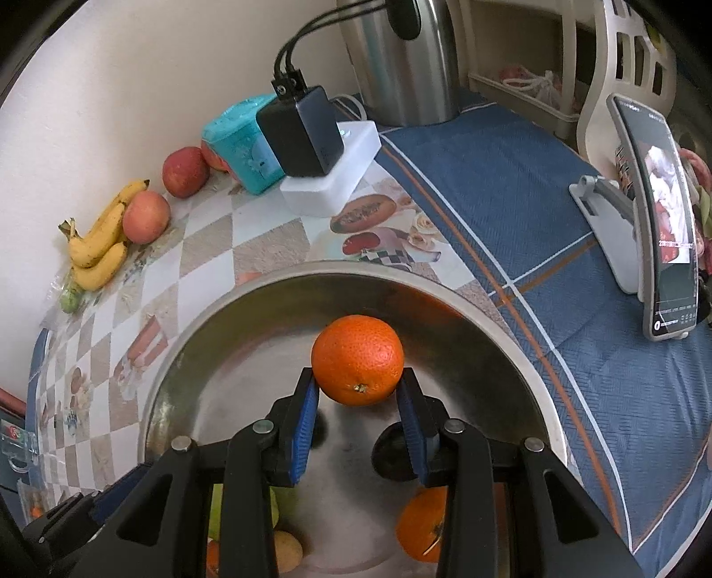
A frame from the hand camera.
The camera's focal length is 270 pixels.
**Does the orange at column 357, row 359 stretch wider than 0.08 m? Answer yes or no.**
No

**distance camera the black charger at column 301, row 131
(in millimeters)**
Around 152 mm

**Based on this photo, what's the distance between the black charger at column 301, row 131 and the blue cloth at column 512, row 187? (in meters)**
Around 0.168 m

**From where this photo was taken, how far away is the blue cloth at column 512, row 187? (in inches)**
Around 7.1 in

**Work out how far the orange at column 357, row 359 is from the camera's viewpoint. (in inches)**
Around 3.9 in

